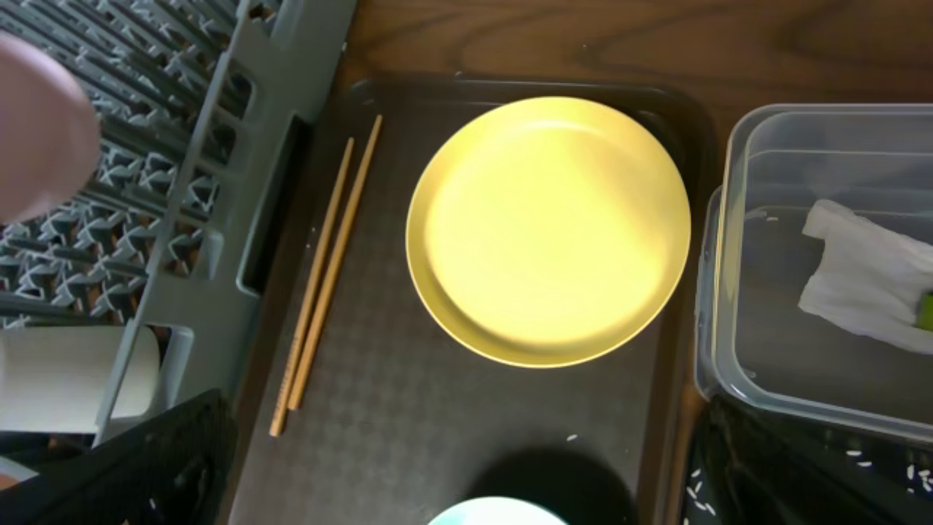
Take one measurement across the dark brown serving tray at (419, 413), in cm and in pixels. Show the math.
Real size ≈ 30.7 cm
Edge pixels: (268, 297), (691, 315)
Size in the image = √((691 − 268)² + (315 − 297)²) = 423 px
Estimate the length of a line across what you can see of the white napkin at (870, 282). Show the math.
Real size ≈ 5.5 cm
Edge pixels: (849, 329), (893, 233)
Size in the image = √((893 − 849)² + (329 − 233)²) = 106 px
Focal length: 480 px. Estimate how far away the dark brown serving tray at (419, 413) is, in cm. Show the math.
Depth = focal length × real size ÷ size in the image = 480 × 30.7 ÷ 423 = 34.8 cm
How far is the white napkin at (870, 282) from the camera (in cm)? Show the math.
Depth = focal length × real size ÷ size in the image = 480 × 5.5 ÷ 106 = 24.9 cm
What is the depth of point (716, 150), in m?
0.308
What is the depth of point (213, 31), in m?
0.454
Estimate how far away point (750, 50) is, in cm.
32.2
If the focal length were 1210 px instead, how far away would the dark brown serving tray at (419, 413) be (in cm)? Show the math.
Depth = focal length × real size ÷ size in the image = 1210 × 30.7 ÷ 423 = 87.8 cm
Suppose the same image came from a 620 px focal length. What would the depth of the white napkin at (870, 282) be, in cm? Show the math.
Depth = focal length × real size ÷ size in the image = 620 × 5.5 ÷ 106 = 32.2 cm
